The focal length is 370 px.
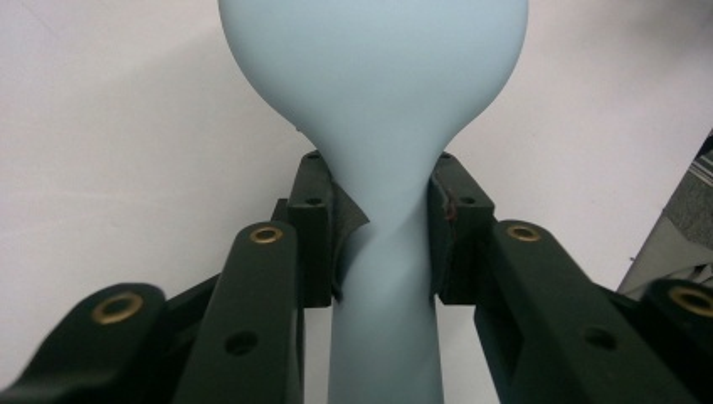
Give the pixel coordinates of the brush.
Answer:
(379, 101)

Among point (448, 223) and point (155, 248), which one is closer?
point (448, 223)

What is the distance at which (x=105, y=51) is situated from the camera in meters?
0.180

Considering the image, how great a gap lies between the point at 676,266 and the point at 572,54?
168 mm

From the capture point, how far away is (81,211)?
0.481ft

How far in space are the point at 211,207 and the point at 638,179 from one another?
0.698ft

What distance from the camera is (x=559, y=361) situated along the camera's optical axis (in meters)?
0.049

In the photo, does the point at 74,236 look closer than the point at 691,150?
Yes

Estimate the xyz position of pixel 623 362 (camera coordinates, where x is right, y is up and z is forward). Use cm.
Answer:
(3.4, -2.0, 4.6)

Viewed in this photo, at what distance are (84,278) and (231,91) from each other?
0.102m

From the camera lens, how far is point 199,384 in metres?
0.044

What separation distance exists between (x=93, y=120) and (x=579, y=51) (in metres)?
0.271

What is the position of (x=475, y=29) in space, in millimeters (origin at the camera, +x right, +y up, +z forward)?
(25, 37, 77)

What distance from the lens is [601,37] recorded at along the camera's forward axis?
233mm

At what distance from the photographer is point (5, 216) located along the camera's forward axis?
14.2cm

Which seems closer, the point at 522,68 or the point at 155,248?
the point at 155,248

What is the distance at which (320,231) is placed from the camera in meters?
0.082

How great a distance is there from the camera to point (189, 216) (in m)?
0.151

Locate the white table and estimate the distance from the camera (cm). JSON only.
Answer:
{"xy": [126, 127], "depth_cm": 16.4}
